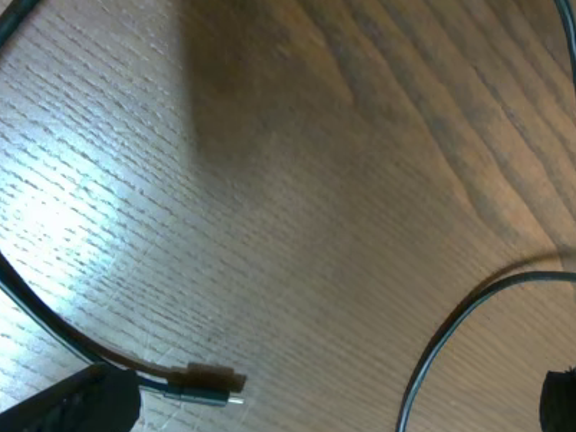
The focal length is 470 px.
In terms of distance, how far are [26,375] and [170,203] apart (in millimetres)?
90

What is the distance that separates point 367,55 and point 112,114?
9.2 centimetres

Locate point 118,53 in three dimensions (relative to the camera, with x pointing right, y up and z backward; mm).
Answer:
(-55, 53, -161)

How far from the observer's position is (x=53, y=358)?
7.60 inches

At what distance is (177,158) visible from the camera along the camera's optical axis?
17.5 centimetres

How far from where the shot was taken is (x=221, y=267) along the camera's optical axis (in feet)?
0.630

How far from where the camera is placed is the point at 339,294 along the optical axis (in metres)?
0.205

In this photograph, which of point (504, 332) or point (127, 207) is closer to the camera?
point (127, 207)

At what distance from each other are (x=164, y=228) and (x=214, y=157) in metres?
0.034

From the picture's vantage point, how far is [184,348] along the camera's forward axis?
201mm

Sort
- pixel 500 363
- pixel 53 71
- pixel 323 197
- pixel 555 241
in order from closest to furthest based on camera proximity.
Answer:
pixel 53 71, pixel 323 197, pixel 555 241, pixel 500 363

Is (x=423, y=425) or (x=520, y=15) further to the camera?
(x=423, y=425)

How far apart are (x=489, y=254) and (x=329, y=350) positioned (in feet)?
0.289

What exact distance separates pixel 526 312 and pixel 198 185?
17.4cm

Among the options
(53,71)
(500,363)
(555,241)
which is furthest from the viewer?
(500,363)

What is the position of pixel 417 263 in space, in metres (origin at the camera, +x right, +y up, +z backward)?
(0.059, -0.022, -0.206)

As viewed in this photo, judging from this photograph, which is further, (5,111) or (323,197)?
(323,197)

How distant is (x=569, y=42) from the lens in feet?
0.599

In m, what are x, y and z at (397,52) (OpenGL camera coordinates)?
(0.041, 0.062, -0.174)

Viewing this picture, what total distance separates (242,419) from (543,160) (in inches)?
7.23

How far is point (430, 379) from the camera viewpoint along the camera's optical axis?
231mm

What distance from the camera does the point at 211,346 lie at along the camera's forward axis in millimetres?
203

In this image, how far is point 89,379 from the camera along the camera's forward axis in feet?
0.301
